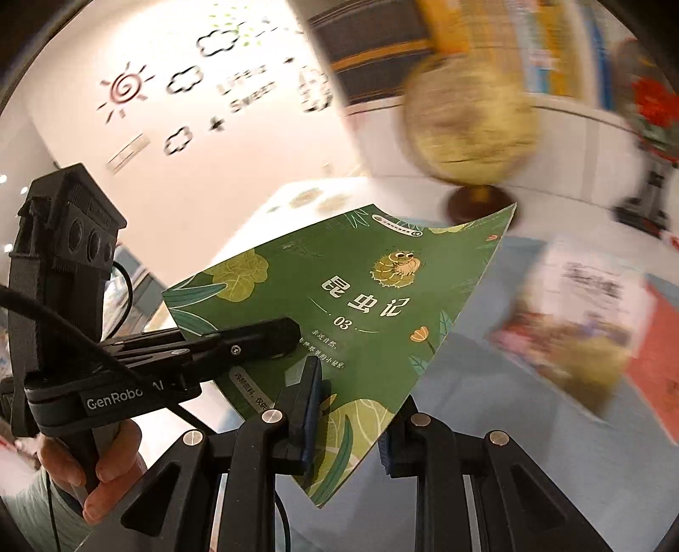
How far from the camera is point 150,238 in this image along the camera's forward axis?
108.0 cm

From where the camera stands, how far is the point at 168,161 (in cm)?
100.4

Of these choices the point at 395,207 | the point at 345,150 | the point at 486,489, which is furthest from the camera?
the point at 345,150

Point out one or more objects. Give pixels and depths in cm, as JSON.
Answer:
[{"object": "light blue mat", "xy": [488, 382], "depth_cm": 21.7}]

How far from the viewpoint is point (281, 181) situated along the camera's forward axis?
1.61 m

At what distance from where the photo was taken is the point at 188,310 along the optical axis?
0.442 feet

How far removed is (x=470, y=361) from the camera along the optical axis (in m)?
0.24

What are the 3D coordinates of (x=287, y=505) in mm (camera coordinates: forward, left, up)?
(208, 59, -215)

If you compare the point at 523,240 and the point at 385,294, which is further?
the point at 523,240

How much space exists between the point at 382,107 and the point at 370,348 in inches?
19.58

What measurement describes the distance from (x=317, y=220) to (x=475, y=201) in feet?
1.04

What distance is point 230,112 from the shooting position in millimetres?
1160

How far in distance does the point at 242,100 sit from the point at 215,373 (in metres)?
1.75

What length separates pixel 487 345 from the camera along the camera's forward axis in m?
0.24

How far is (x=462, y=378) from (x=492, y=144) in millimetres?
254

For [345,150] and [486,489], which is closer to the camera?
[486,489]

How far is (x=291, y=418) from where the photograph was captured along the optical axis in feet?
0.25

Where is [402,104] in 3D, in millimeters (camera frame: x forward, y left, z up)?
(255, -74, 245)
